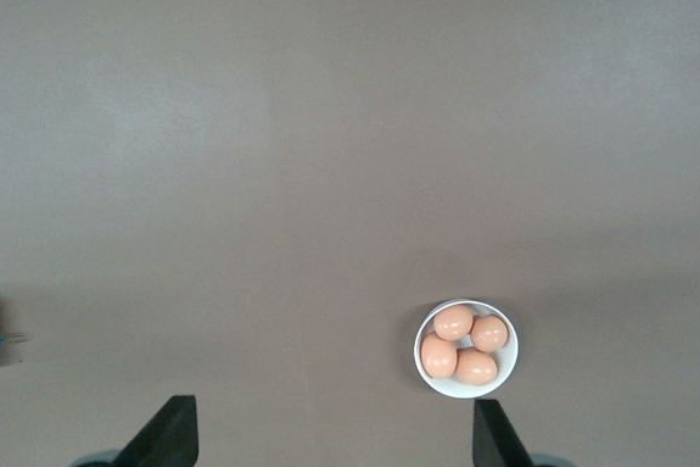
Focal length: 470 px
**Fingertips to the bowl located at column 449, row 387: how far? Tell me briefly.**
Distance from the fingertips to the bowl: 408 mm.

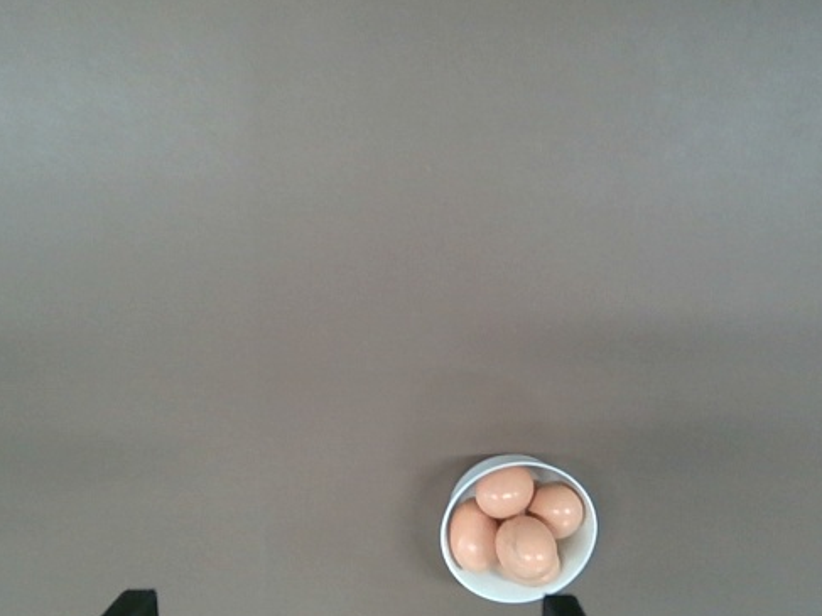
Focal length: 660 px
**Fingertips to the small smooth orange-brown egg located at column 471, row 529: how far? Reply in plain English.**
Distance from the fingertips to the small smooth orange-brown egg located at column 471, row 529: 335 mm.

